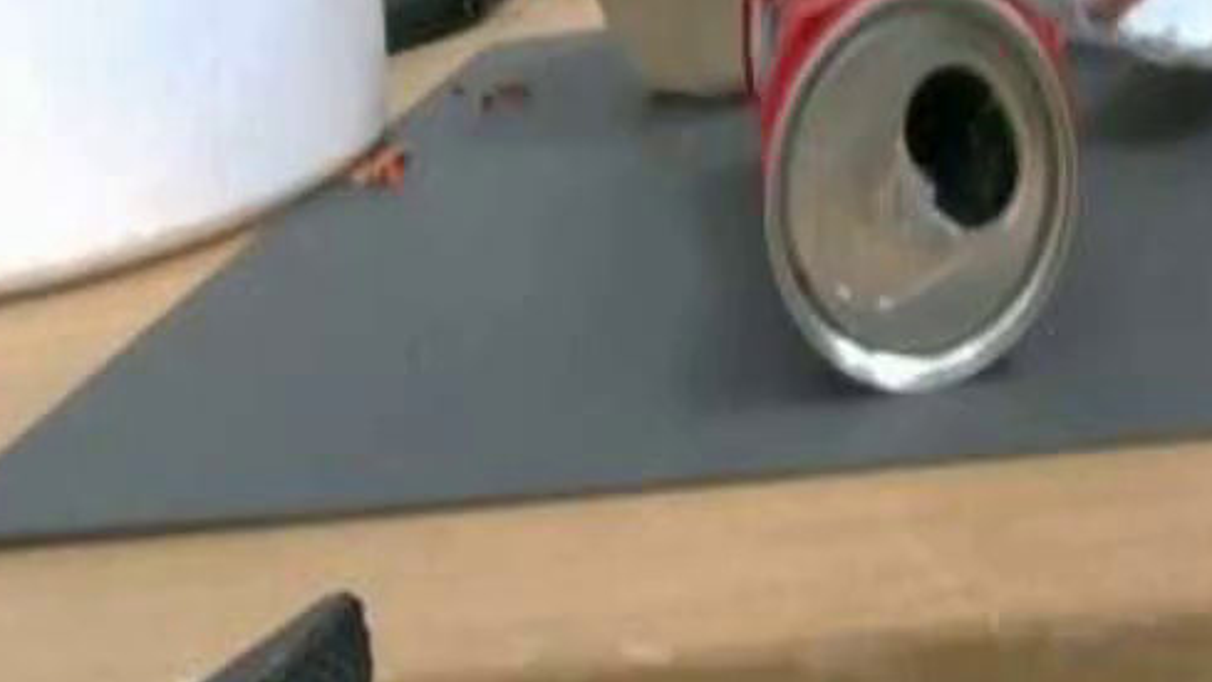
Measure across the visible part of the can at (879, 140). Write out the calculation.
True span ~ 5.0 cm
Edge pixels: (765, 155), (1070, 117)
Span in the image = sqrt((1070 - 765)**2 + (155 - 117)**2) = 307 px
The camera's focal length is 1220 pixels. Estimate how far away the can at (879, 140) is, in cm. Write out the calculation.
Depth = focal length * true span / span in the image = 1220 * 5.0 / 307 = 19.9 cm
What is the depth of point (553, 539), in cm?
19.5
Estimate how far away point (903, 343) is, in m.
0.216
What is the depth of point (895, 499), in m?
0.190
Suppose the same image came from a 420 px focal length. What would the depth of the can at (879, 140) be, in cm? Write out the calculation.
Depth = focal length * true span / span in the image = 420 * 5.0 / 307 = 6.8 cm
